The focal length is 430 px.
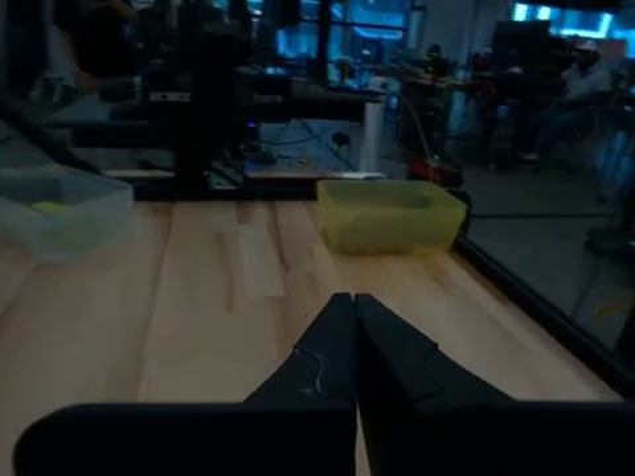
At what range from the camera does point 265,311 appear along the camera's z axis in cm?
42.9

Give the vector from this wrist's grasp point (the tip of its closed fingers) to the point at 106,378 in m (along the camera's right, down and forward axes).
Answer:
(-0.173, 0.090, 0.218)

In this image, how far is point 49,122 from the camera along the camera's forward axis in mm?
921

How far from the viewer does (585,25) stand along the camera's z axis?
387.1 cm

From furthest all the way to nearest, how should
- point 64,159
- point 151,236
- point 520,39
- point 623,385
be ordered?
point 520,39 > point 64,159 > point 151,236 > point 623,385

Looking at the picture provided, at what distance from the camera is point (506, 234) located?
301.1 centimetres

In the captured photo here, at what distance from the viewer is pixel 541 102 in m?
4.183

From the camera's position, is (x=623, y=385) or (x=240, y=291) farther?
(x=240, y=291)

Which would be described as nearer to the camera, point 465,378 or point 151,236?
point 465,378

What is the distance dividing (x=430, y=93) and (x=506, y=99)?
2.402ft

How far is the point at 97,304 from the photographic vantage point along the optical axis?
41.7 centimetres

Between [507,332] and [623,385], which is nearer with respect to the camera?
[623,385]

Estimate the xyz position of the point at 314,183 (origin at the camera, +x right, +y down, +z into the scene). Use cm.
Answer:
(-0.7, -10.2, 79.9)

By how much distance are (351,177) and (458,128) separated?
396.6 cm

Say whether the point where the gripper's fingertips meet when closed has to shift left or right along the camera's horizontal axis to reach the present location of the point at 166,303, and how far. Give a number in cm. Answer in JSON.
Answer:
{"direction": "left", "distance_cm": 16.2}

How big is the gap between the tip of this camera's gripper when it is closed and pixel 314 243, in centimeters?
47.8

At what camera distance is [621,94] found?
3.546 m

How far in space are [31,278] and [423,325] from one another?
418 mm

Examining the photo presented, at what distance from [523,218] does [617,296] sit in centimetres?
118.1

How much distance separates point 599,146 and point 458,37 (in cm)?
166.9

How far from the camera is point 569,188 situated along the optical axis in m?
4.002

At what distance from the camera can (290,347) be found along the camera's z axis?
38.2cm

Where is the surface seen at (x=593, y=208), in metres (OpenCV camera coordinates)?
(2.329, -0.250, 3.626)

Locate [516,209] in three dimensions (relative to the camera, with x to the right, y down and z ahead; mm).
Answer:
(1614, -229, 3489)

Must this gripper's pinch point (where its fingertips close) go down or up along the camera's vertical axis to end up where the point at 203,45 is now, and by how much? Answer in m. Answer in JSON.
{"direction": "up", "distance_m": 0.254}

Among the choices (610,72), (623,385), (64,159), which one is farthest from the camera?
(610,72)

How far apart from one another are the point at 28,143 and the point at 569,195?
4251 mm
